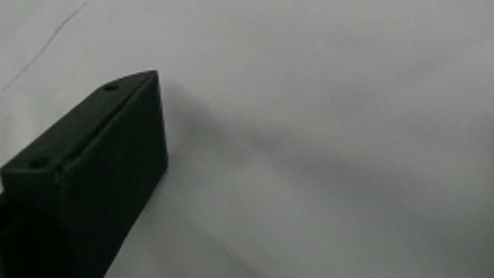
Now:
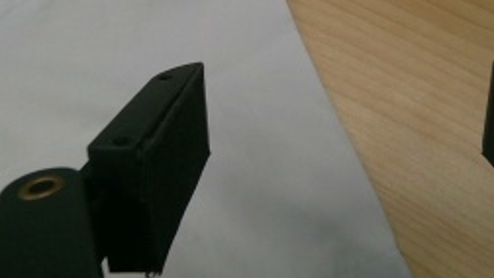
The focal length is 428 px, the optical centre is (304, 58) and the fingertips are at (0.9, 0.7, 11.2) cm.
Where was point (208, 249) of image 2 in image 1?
out of view
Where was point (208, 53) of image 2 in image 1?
[412, 40]
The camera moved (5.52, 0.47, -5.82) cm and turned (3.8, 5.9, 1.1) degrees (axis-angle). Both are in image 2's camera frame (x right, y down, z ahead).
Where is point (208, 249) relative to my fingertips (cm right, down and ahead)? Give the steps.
In image 1: out of view, so can't triangulate
Estimated depth ≈ 13.4 cm
Right of the camera = (x − centre x) × depth / focal length = (208 − 304) × 13.4 / 428 = -3.0 cm
Down from the camera = (y − centre y) × depth / focal length = (249 − 58) × 13.4 / 428 = 6.0 cm
From the fingertips = (right, down, depth) − fingertips = (-3.0, 6.0, 13.4) − (0.9, 0.7, 11.2) = (-3.9, 5.3, 2.2) cm
Between the fingers? no
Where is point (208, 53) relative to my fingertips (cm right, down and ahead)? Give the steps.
In image 1: (412, 40)
Lens distortion: small
Corrected for the turn = (412, 40) rotated by (-3.8, -5.9, -1.1) degrees = (366, 67)
Shift in x = 366 − 208 = 158 px
Pixels from centre = 366 − 304 = 62 px
Depth = (focal length × move right − pixels from centre × move ahead) / shift = (428 × 5.52 − 62 × (-5.82)) / 158 = (2362.56 − (-360.84)) / 158 = 2723.4 / 158 = 17.2 cm
Right of the camera = (x − centre x) × depth / focal length = (208 − 304) × 17.2 / 428 = -3.9 cm
Down from the camera = (y − centre y) × depth / focal length = (53 − 58) × 17.2 / 428 = -0.2 cm
From the fingertips = (right, down, depth) − fingertips = (-3.9, -0.2, 17.2) − (0.9, 0.7, 11.2) = (-4.8, -0.9, 6.0) cm
Between the fingers? no
